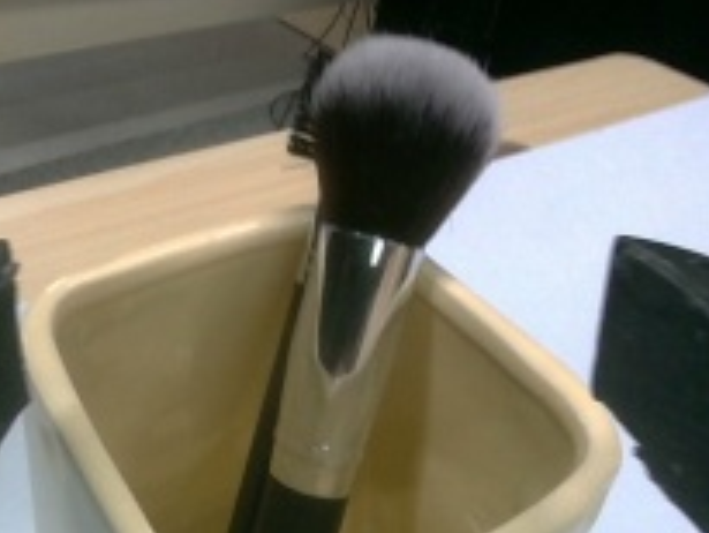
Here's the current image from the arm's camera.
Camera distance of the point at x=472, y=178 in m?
Approximately 0.141 metres
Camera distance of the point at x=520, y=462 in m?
Approximately 0.144 metres
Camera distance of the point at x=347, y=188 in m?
Approximately 0.139 metres
